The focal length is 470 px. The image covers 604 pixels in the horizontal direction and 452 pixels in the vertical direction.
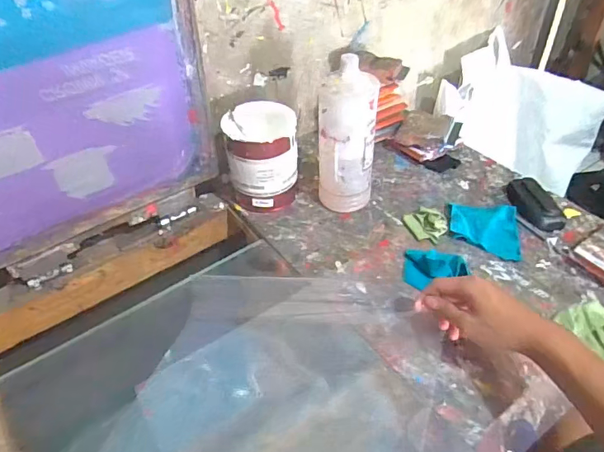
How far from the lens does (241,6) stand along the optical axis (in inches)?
27.21

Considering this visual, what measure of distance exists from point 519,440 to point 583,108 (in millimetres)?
727

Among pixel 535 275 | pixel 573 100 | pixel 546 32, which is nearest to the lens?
pixel 535 275

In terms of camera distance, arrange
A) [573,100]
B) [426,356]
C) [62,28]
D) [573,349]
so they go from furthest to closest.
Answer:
[573,100]
[426,356]
[62,28]
[573,349]

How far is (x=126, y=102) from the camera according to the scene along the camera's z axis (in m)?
0.57

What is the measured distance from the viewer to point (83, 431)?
2.243 feet

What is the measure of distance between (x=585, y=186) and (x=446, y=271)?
4.253 feet

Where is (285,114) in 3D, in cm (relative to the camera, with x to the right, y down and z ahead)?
(-2.5, -16.8, 70.7)

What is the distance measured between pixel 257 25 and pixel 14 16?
0.36m

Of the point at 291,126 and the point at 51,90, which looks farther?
the point at 291,126

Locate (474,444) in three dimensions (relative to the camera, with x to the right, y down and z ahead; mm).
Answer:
(181, 229, 491)

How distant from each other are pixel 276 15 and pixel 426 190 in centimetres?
36.9

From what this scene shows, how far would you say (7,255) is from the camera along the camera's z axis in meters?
0.61

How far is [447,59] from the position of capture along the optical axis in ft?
3.35

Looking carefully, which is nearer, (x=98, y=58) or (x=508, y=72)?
(x=98, y=58)

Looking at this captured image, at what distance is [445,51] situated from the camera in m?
1.01

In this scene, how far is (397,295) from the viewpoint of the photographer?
0.62 meters

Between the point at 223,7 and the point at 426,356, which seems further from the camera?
the point at 223,7

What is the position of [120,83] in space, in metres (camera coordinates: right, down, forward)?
(-0.215, -0.169, 0.557)

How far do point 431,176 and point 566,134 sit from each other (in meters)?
0.39

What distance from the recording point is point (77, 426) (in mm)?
681

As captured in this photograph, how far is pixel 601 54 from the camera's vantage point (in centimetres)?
179.2

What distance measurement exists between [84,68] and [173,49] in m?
0.10
